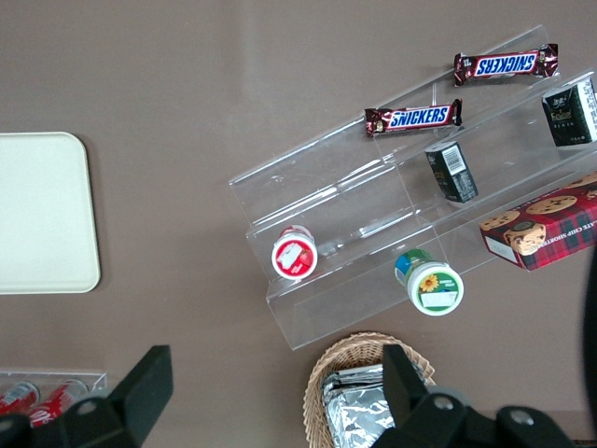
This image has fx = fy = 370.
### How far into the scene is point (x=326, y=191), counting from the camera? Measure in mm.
572 mm.

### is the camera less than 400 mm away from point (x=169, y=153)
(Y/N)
N.

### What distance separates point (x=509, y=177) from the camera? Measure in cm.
56.2 cm.

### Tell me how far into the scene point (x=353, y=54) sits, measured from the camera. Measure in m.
0.543 m.

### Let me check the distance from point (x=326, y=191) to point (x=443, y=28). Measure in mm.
288 mm.

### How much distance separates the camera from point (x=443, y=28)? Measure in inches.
21.2 in.

